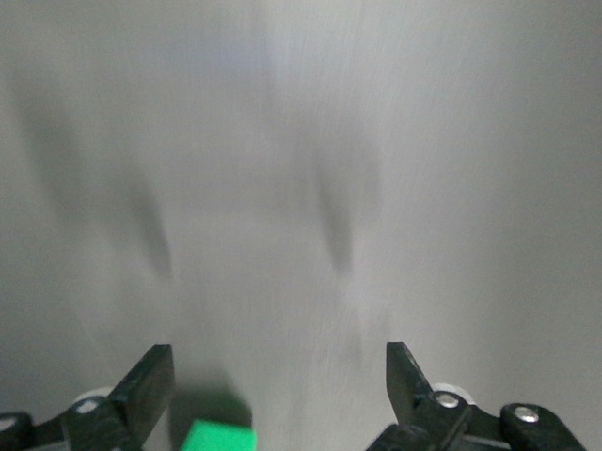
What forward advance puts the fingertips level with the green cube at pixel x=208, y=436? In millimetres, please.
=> approximately 23 millimetres
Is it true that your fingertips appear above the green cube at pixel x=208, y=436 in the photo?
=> yes
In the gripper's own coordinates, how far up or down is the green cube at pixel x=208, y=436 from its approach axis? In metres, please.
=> 0.050 metres down
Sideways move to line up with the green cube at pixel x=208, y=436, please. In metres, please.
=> 0.040 metres left
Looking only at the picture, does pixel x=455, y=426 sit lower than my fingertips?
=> yes
